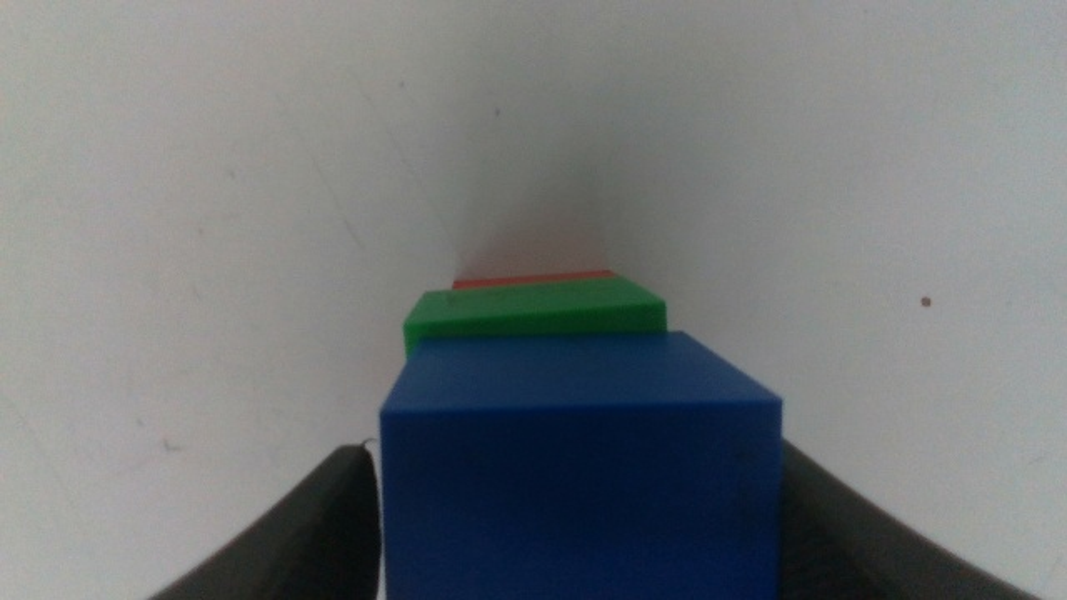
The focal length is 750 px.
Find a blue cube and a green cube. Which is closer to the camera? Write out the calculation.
Blue cube: pixel (584, 447), depth ≈ 9.9 cm
Green cube: pixel (606, 305), depth ≈ 17.2 cm
Comparison: 9.9 < 17.2
Closer to the camera: blue cube
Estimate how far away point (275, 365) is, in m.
0.235
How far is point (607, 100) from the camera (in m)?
0.231
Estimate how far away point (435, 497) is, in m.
0.096
